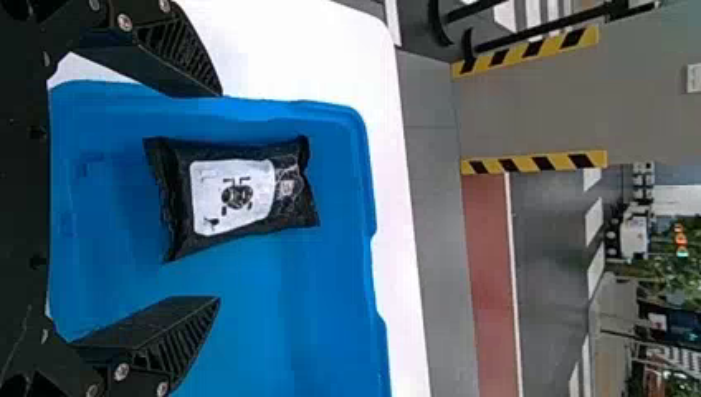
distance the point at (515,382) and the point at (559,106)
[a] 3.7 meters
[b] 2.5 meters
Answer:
b
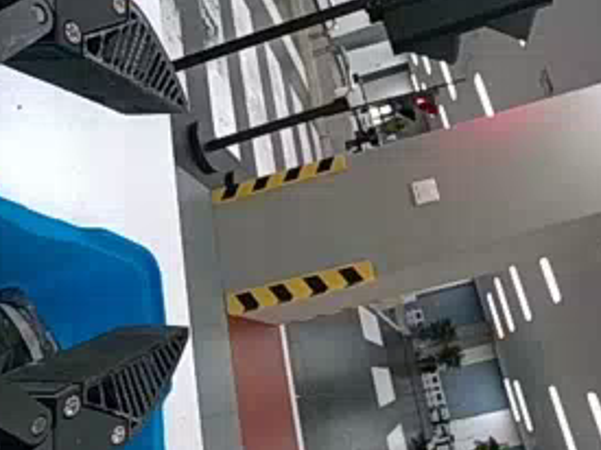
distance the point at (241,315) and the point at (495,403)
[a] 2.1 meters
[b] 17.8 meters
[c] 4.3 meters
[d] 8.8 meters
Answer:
d
